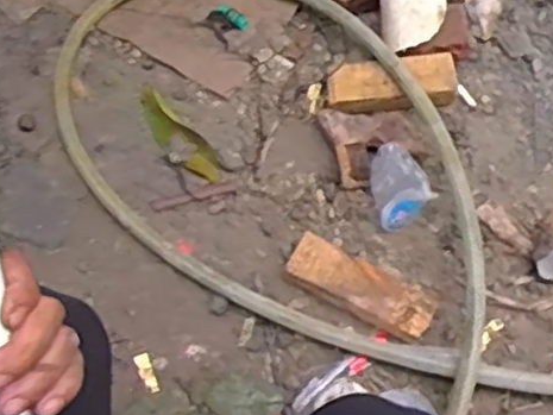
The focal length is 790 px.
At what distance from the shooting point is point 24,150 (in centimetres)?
100.1

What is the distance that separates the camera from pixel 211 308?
89.5cm

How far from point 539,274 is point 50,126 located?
62.8 centimetres

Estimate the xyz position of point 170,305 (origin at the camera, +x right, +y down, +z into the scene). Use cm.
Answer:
(-12.1, 11.2, 90.4)

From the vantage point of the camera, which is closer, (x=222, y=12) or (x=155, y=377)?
(x=155, y=377)

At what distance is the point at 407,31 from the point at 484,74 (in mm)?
123

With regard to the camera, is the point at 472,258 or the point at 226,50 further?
the point at 226,50

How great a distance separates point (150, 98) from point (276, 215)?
230mm

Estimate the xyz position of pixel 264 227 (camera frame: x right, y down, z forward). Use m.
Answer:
(-0.014, 0.024, 0.952)

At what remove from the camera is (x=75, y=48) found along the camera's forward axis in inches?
41.30

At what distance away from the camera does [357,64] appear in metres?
1.017

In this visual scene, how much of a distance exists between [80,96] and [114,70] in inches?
2.37

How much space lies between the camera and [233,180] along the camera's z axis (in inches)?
38.33

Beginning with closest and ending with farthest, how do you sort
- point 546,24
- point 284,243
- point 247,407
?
point 247,407, point 284,243, point 546,24

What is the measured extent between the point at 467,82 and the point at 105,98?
0.475 meters

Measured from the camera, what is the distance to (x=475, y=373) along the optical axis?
834 millimetres

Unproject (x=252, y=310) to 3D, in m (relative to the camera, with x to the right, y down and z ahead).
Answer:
(-0.027, 0.117, 0.893)

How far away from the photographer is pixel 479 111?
3.319 ft

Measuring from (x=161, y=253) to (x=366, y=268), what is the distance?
239 millimetres

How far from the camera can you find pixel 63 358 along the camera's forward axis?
0.437m

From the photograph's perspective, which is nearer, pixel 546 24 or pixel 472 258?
pixel 472 258

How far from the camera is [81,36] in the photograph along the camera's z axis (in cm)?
106.0

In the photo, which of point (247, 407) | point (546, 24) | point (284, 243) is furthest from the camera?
point (546, 24)
